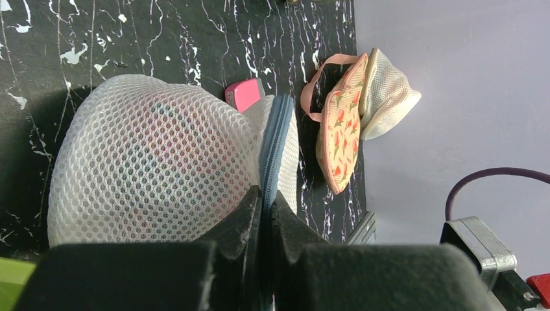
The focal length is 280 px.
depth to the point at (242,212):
10.4 centimetres
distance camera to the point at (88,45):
21.0 centimetres
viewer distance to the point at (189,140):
17.1 centimetres
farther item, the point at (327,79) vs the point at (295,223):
the point at (327,79)
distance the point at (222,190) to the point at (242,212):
6.4 centimetres
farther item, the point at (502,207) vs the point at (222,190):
the point at (502,207)
